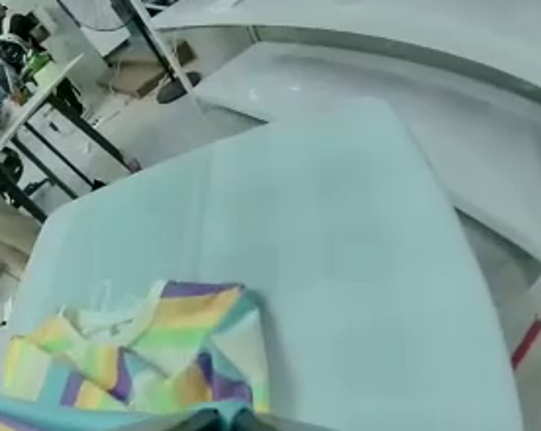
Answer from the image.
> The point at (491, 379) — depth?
161 mm.
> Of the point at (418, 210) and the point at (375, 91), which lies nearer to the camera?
The point at (418, 210).
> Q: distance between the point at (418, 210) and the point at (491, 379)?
148 mm.
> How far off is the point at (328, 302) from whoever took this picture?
234 mm.
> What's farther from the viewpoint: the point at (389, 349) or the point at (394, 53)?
The point at (394, 53).
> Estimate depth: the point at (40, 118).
3269 mm.
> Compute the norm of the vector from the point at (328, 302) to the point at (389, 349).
60 mm.
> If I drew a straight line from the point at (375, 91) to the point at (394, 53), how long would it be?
309 mm.
